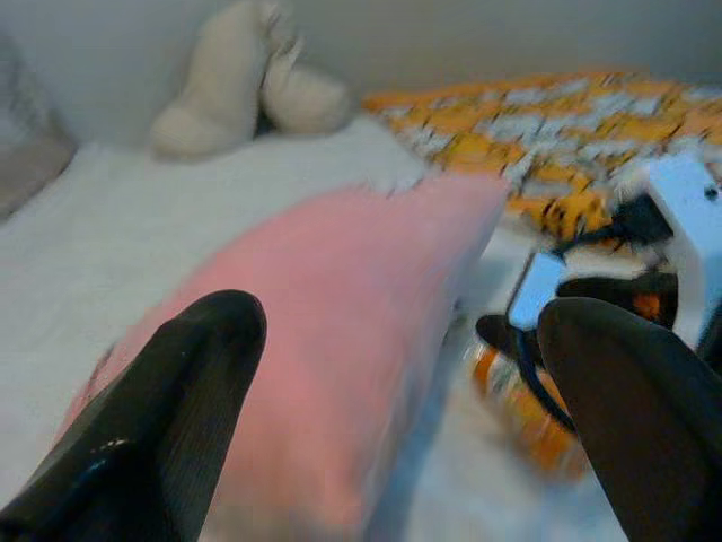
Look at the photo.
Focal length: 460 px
Input: Which of these is closer to the viewer: the point at column 24, row 82 or the point at column 174, row 243? Answer in a sentence.
Output: Looking at the point at column 24, row 82 and the point at column 174, row 243, what sits nearer the lens is the point at column 174, row 243.
Input: Not the pixel distance, the real one: how far is the cream soft toy @ column 237, row 85 from the point at column 24, row 82? Answer in a sentence.
Output: The Euclidean distance from the cream soft toy @ column 237, row 85 to the point at column 24, row 82 measures 48.8 centimetres.
Input: how far away is the cream soft toy @ column 237, row 85 from the camera in this shot
Answer in a sentence.
Output: The depth of the cream soft toy @ column 237, row 85 is 100.9 centimetres.
